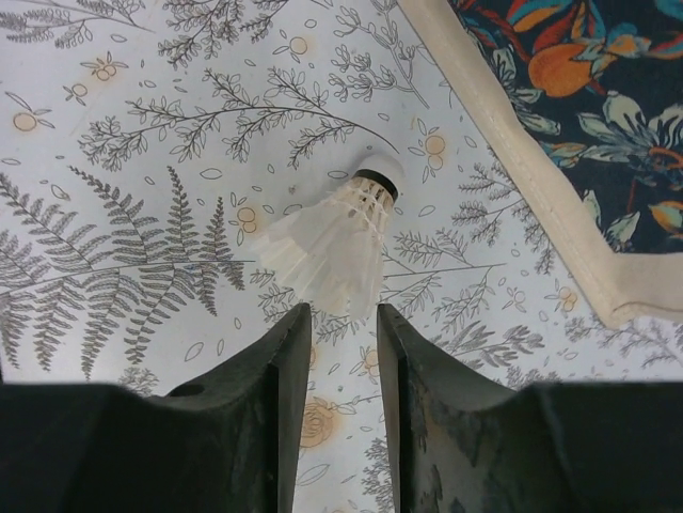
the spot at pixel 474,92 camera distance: 246 millimeters.
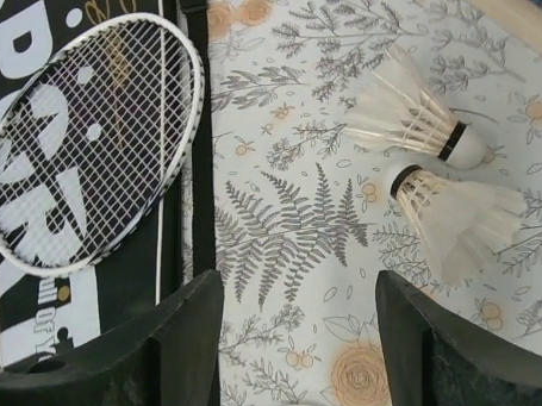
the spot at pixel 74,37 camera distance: 454 millimeters.
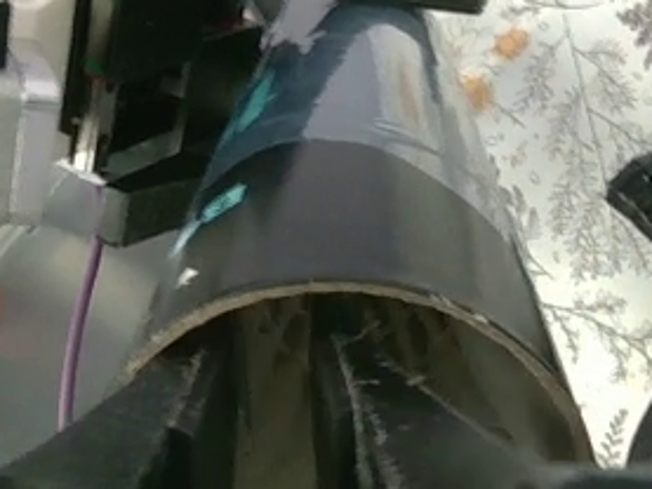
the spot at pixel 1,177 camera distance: 229 millimeters.
